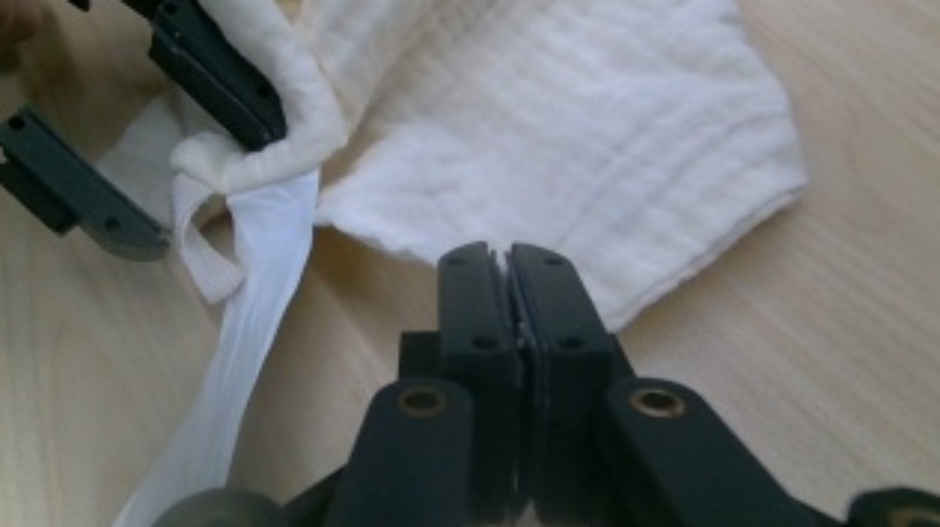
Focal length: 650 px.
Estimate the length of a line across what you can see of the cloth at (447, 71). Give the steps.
Actual span ≈ 12.2 cm
Edge pixels: (218, 21), (799, 150)
Span in pixels = √((799 - 218)² + (150 - 21)²) = 595 px
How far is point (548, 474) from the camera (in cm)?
7.8
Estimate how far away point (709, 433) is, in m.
0.065
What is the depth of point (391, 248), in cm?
12.7
